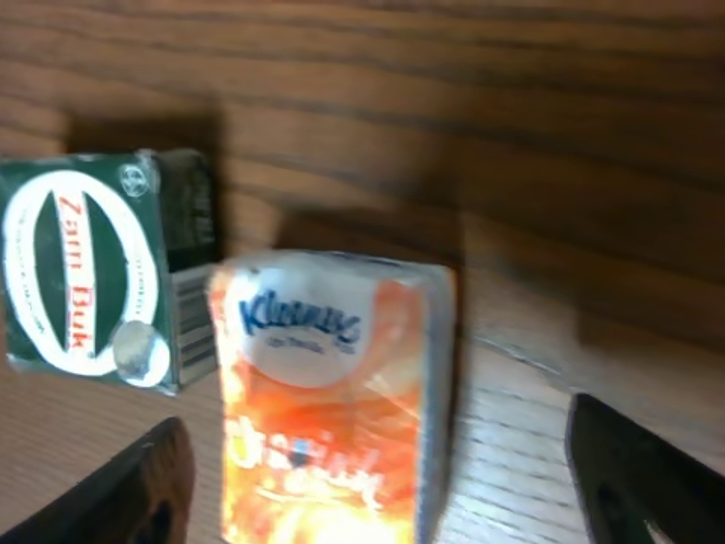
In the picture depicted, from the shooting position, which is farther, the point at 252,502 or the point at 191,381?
the point at 191,381

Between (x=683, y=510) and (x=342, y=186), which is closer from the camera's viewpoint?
(x=683, y=510)

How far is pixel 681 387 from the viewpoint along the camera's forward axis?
0.108 m

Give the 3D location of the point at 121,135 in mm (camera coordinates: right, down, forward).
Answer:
(-75, -42, 151)

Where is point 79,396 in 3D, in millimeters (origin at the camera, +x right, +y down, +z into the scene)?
(-102, 45, 177)

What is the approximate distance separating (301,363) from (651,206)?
0.082 meters

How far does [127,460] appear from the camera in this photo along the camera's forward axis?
7.6 centimetres

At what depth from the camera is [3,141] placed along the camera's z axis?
0.557 feet

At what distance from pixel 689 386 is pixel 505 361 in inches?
1.56

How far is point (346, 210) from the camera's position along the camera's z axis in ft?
0.423

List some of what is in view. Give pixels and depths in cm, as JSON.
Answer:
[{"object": "orange tissue pack", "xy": [337, 395], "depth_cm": 10.2}]

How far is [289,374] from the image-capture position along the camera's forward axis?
4.13 inches

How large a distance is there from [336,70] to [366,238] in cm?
4.3

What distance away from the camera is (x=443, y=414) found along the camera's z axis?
0.391 feet

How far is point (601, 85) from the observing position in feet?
0.341

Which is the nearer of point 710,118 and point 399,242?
point 710,118

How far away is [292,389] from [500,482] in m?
0.062

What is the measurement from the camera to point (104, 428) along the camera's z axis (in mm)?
175
